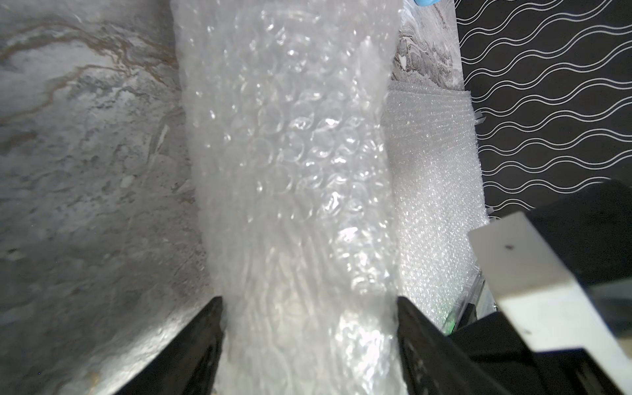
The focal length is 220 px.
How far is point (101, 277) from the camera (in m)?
0.091
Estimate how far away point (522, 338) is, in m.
0.088
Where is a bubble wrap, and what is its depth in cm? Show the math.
Position in the image: (429, 114)
Opposite edges: (424, 85), (450, 309)
Size in the image = sqrt((450 - 424)^2 + (309 - 85)^2) = 226 px
Physical size: about 32.2 cm
Depth = focal length * physical size / size in the image = 220 * 32.2 / 226 = 31.3 cm
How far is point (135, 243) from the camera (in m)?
0.098
